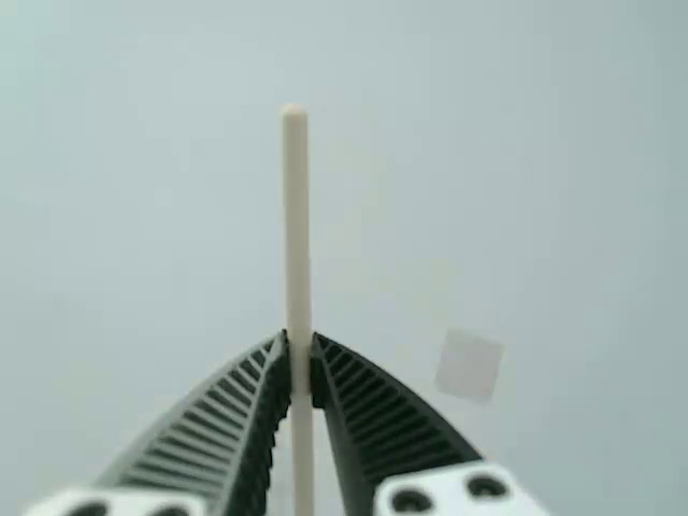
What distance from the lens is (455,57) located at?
46.1 centimetres

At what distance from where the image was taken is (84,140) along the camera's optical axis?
0.38 m

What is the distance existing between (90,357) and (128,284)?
6.3 centimetres

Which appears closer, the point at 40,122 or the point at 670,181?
the point at 40,122

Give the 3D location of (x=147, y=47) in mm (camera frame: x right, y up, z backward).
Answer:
(-158, 171, -393)

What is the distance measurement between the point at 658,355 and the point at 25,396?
1.937 ft

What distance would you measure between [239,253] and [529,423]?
32.4 cm

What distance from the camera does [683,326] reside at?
520 millimetres

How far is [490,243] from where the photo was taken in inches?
18.49

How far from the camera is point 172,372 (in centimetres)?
39.1

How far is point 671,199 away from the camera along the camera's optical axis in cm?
51.2

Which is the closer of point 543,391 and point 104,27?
point 104,27

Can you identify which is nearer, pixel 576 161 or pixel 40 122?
pixel 40 122

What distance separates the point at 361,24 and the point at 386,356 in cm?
30.2

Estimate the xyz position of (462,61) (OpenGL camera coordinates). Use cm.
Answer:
(11.3, 18.8, -46.2)

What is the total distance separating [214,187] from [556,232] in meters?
0.33

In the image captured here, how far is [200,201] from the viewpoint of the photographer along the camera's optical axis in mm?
400

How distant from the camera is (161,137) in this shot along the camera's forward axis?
39.6cm

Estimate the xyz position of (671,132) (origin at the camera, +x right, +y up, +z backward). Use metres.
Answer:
(0.341, 0.133, -0.506)

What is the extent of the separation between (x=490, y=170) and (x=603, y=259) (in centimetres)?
15.3

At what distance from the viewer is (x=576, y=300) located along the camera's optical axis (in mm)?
492
